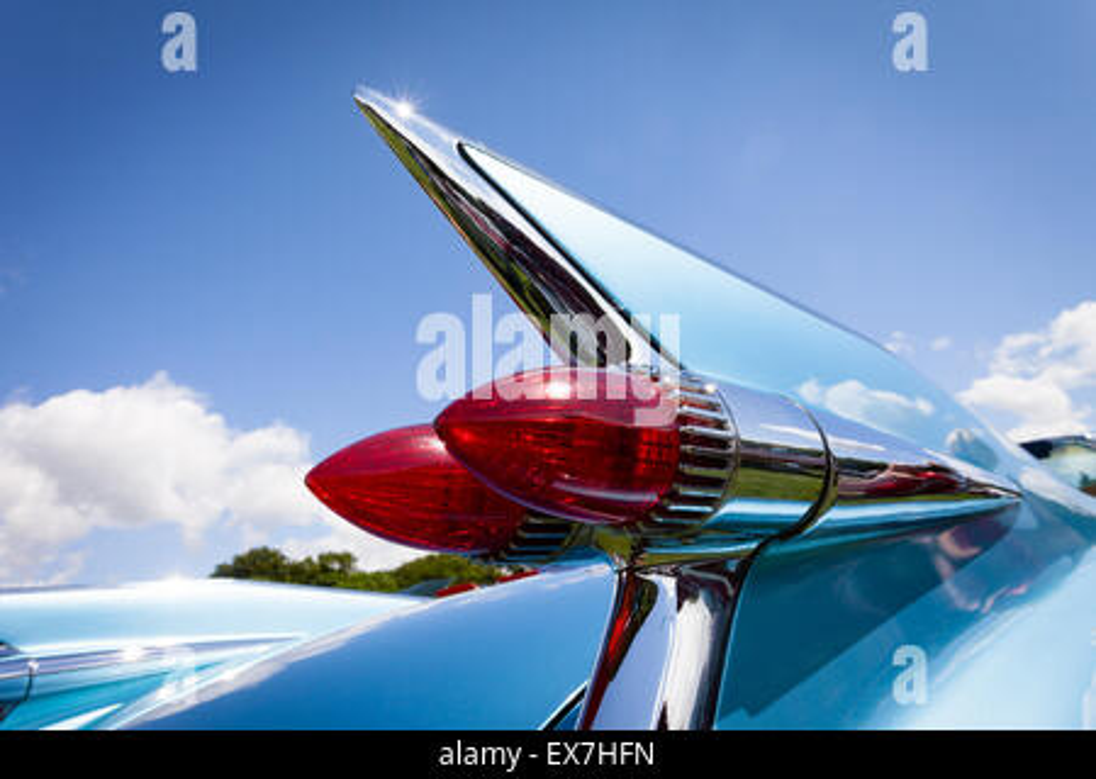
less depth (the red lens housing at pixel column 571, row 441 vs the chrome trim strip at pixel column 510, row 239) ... red lens housing
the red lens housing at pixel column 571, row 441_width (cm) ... 7
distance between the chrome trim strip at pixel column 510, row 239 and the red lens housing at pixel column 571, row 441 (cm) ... 17
